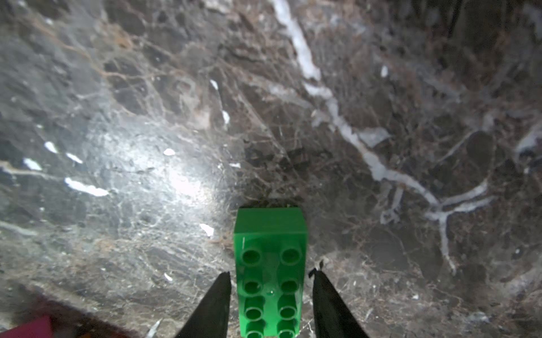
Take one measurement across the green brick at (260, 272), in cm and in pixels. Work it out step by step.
True size ≈ 3.1 cm
Endpoints: (236, 272), (304, 272)
Size in the image = 304 − 236 = 68 px
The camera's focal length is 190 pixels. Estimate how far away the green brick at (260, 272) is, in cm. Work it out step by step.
Depth = focal length × true size / size in the image = 190 × 3.1 / 68 = 8.7 cm
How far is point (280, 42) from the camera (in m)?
0.072
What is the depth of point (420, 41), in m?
0.073
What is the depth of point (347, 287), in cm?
11.9
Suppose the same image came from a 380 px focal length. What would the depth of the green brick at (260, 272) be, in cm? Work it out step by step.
Depth = focal length × true size / size in the image = 380 × 3.1 / 68 = 17.3 cm
